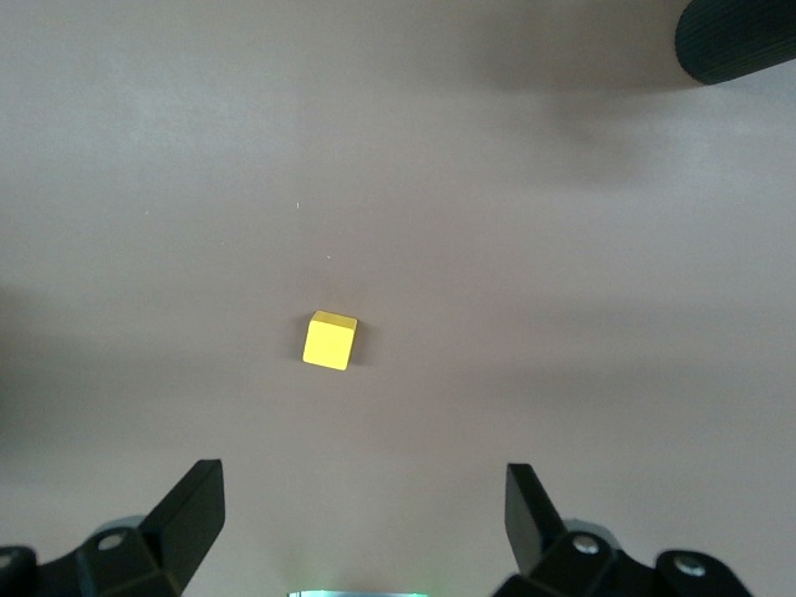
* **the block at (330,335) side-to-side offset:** Left: 2.5 inches.
